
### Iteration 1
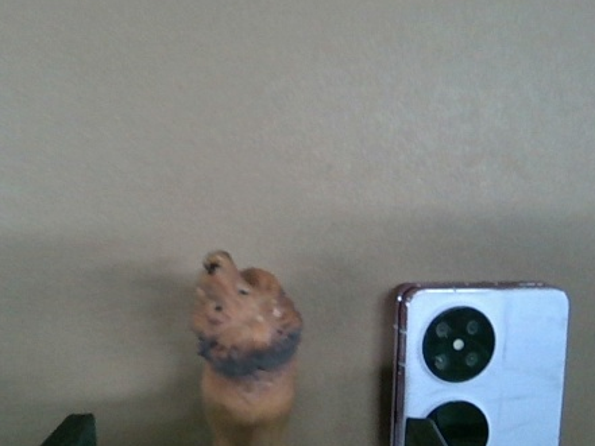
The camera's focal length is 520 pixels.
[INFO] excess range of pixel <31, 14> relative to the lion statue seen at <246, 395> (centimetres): 4.2

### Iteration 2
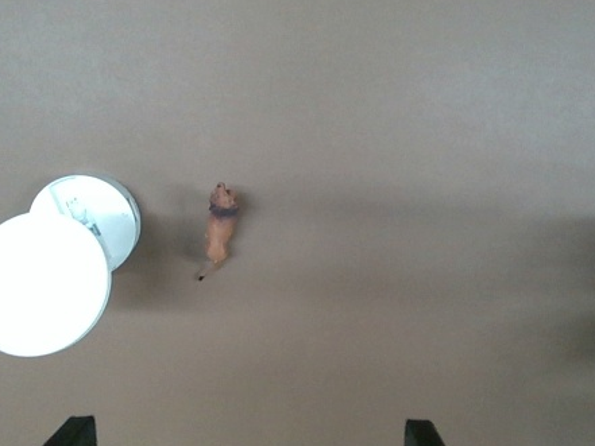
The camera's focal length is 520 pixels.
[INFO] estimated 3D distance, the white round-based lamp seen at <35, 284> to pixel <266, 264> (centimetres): 30.1
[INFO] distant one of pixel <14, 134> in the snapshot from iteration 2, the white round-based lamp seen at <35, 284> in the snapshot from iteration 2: pixel <14, 134> in the snapshot from iteration 2
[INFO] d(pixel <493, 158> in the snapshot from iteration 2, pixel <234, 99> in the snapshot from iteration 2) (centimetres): 33.2
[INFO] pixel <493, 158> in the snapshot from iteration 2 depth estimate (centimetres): 67.1
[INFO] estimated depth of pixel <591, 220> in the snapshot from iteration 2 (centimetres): 70.7
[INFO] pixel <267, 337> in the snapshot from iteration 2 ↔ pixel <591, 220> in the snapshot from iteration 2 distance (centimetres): 46.0
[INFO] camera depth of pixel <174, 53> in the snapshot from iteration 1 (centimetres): 20.4
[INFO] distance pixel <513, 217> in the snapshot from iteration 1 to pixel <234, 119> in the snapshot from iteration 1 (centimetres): 12.9
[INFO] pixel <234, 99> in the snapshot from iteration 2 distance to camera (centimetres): 61.2
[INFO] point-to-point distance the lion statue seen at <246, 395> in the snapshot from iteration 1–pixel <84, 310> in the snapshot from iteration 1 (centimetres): 8.7
